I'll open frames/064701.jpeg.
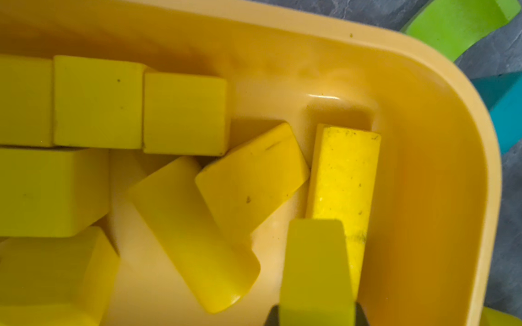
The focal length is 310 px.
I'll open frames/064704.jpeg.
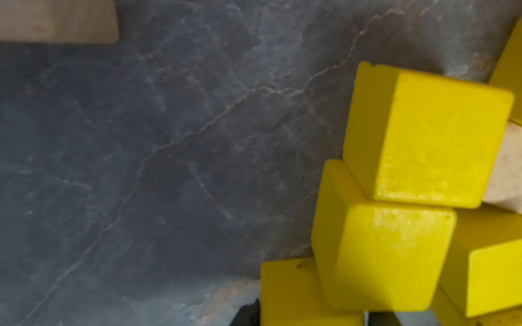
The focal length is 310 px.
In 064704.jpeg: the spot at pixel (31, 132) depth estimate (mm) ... 98
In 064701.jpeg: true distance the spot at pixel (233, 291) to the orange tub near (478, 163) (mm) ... 108
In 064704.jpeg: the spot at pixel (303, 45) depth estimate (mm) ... 88
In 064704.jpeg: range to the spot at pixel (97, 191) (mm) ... 103
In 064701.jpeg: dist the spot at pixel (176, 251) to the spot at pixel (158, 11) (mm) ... 89
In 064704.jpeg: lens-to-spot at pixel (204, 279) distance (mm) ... 114
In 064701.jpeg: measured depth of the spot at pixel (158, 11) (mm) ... 85
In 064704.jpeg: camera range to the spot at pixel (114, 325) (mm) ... 120
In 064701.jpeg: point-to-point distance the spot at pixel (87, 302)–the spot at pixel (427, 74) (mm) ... 149
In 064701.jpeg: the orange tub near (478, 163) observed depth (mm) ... 93
